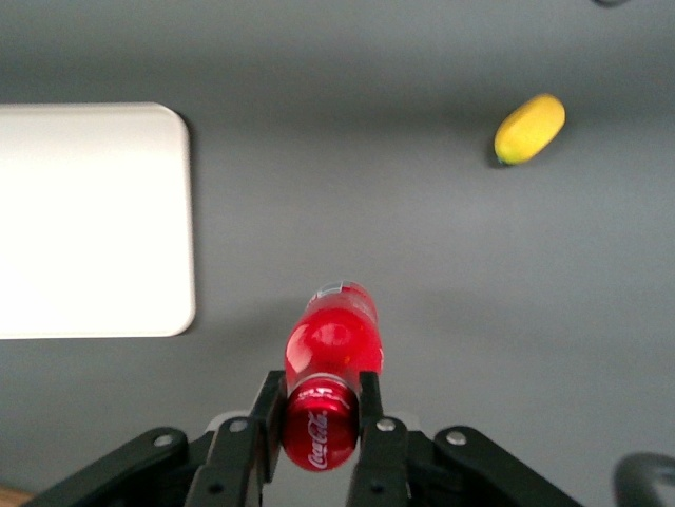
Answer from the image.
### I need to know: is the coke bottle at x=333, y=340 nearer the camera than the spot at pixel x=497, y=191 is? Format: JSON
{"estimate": true}

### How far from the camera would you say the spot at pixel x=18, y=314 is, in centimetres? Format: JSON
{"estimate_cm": 47.7}

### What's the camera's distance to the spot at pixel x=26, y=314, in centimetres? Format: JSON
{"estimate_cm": 47.7}

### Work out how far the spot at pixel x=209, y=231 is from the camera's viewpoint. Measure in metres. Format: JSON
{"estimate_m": 0.476}

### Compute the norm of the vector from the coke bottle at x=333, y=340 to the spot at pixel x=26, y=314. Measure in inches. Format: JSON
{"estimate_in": 18.5}

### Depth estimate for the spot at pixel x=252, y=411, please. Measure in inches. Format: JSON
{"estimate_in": 4.7}

